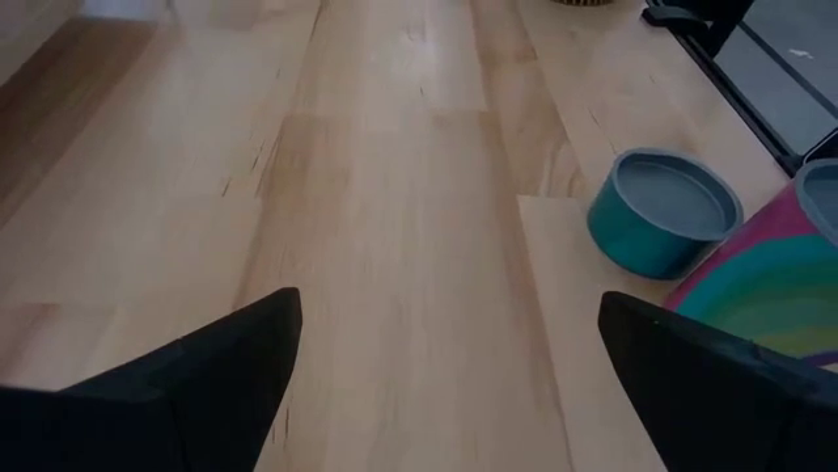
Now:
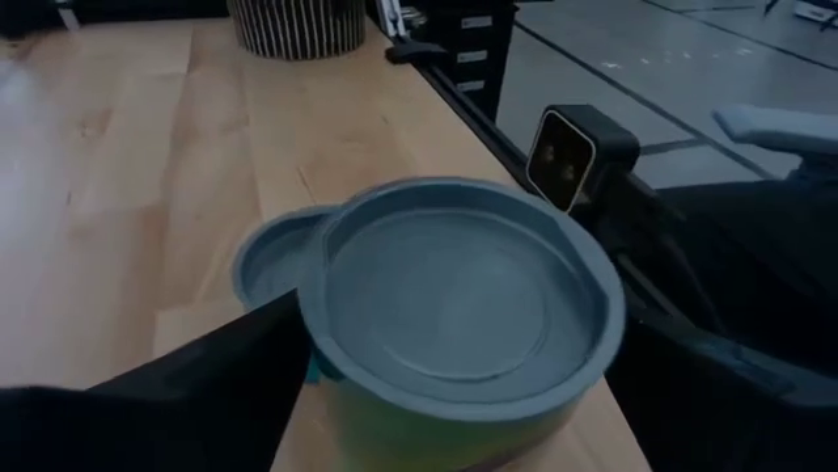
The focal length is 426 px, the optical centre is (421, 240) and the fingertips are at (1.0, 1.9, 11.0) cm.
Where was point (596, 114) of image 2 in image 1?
out of view
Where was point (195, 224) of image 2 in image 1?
[520, 135]
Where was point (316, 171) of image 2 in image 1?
[603, 114]
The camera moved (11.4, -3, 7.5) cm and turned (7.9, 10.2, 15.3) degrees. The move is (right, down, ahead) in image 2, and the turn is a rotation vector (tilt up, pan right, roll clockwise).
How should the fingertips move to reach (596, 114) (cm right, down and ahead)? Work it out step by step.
Match in image 1: out of view, so can't triangulate
Depth by eye ≈ 20.7 cm
Right of the camera = (x - centre x) · depth / focal length = (596 - 421) · 20.7 / 426 = 8.5 cm
Down from the camera = (y - centre y) · depth / focal length = (114 - 240) · 20.7 / 426 = -6.1 cm
Offset = (right, down, depth) - fingertips = (8.5, -6.1, 20.7) - (1.0, 1.9, 11.0) = (7.5, -8.0, 9.7) cm
Would closing now pinch that exact spot? no
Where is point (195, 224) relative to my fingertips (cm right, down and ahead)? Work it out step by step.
Match in image 1: (520, 135)
Lens distortion: small
Corrected for the turn = (520, 135) rotated by (-7.9, -10.2, -15.3) degrees = (420, 185)
Parallax in x = 420 - 195 = 225 px
Pixels from centre = 420 - 421 = -1 px
Depth = (focal length · move right - pixels from centre · move ahead) / parallax = (426 · 11.4 - (-1) · 7.5) / 225 = (4856.4 - (-7.5)) / 225 = 4863.9 / 225 = 21.6 cm
Right of the camera = (x - centre x) · depth / focal length = (195 - 421) · 21.6 / 426 = -11.5 cm
Down from the camera = (y - centre y) · depth / focal length = (224 - 240) · 21.6 / 426 = -0.8 cm
Offset = (right, down, depth) - fingertips = (-11.5, -0.8, 21.6) - (1.0, 1.9, 11.0) = (-12.5, -2.7, 10.6) cm
Would closing now pinch that exact spot? no
